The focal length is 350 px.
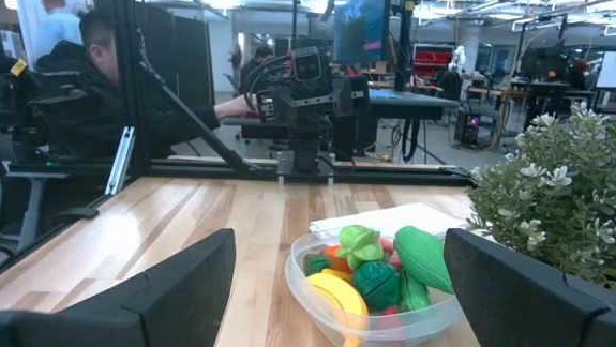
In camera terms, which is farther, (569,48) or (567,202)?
(569,48)

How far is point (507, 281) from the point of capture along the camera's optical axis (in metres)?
0.08

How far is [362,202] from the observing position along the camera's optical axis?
0.66 m

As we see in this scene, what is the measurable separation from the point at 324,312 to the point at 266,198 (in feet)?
1.22

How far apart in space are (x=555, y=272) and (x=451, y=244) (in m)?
0.03

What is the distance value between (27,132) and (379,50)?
2.958 ft

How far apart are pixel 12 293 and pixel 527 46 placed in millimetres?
4932

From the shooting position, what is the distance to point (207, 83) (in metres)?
4.38

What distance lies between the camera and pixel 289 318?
1.144 feet

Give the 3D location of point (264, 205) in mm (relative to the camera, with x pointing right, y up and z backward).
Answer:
(-79, -57, -626)

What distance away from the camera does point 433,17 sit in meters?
4.25

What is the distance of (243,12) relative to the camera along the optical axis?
4.00 metres

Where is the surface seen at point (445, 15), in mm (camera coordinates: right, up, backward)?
(1646, 1896, -4222)

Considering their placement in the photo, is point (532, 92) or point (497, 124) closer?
point (532, 92)

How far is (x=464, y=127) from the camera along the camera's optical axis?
4449 mm

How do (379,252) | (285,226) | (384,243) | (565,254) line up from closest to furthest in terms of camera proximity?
(565,254), (379,252), (384,243), (285,226)

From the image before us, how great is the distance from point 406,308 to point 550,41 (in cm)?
490.0

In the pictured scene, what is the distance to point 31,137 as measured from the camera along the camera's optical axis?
0.74 meters

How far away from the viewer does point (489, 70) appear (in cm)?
425.9

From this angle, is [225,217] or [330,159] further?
[330,159]

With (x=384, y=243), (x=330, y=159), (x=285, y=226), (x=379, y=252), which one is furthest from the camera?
(x=330, y=159)

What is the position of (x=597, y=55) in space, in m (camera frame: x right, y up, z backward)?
(3.363, 1.375, -4.060)

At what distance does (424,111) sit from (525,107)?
3.73 meters
